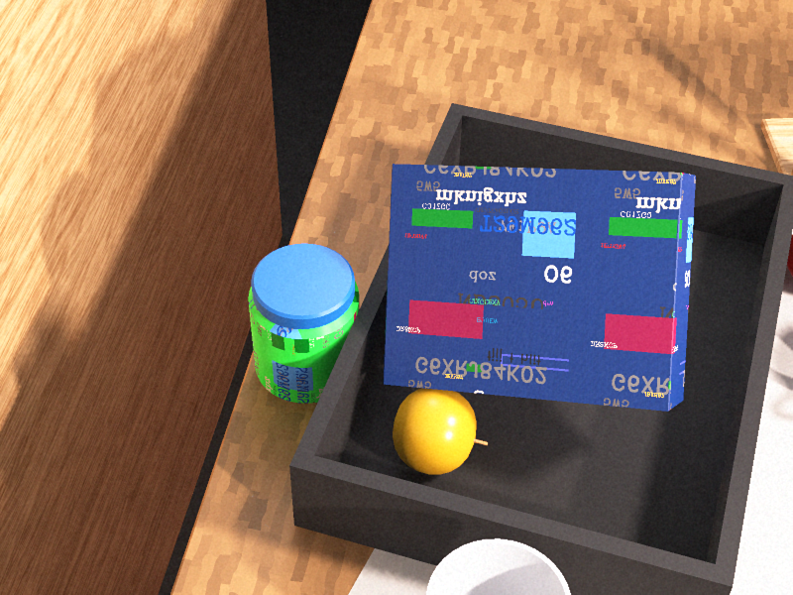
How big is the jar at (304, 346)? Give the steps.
Real size ≈ 12.2 cm
Opposite edges: (304, 244), (304, 403)
Size in pixels = 403 − 244 = 159 px
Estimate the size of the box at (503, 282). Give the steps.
Real size ≈ 21.3 cm
Opposite edges: (387, 276), (688, 292)
Size in pixels = √((688 − 387)² + (292 − 276)²) = 301 px
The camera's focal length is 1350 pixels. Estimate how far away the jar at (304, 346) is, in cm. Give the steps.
Distance = focal length × real size / size in pixels = 1350 × 12.2 / 159 = 103.6 cm
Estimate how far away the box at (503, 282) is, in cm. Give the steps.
Distance = focal length × real size / size in pixels = 1350 × 21.3 / 301 = 95.5 cm
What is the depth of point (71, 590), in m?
1.473
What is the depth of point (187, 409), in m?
1.848
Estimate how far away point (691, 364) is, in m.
1.069
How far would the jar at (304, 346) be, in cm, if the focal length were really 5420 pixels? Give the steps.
Distance = focal length × real size / size in pixels = 5420 × 12.2 / 159 = 415.9 cm
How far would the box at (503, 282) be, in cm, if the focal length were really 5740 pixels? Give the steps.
Distance = focal length × real size / size in pixels = 5740 × 21.3 / 301 = 406.2 cm
